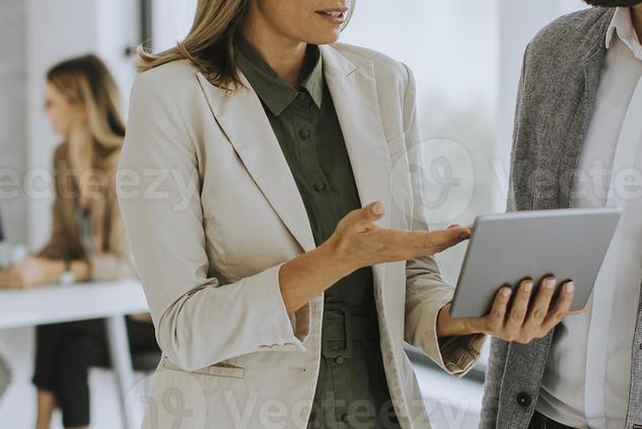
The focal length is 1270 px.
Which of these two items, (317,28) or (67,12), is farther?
(67,12)

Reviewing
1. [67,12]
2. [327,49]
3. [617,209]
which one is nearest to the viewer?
[617,209]

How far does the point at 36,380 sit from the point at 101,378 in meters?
1.62

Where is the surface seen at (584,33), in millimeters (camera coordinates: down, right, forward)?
(-258, 375, 1847)

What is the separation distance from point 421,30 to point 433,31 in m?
0.06

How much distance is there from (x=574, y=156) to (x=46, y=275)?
2.74 meters

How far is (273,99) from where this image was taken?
5.94 ft

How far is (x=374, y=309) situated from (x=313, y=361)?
15cm

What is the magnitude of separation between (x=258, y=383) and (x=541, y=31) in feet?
2.17

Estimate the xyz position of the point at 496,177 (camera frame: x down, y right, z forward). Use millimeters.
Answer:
(-121, 568, 4182)

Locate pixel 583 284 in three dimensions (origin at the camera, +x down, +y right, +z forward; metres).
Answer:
(0.09, 0.33, 1.65)

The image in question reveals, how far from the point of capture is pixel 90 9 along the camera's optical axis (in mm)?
5957

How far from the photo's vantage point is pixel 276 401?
5.76 ft

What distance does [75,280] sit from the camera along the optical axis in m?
4.25

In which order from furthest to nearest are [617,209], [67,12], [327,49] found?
[67,12] → [327,49] → [617,209]

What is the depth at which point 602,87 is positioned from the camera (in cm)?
180

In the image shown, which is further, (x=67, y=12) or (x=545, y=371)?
(x=67, y=12)

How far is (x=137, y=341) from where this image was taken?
441cm

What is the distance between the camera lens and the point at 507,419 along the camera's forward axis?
1.81m

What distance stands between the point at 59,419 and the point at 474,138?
6.39 ft

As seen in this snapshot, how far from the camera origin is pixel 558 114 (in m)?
1.82

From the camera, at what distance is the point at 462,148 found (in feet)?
15.9
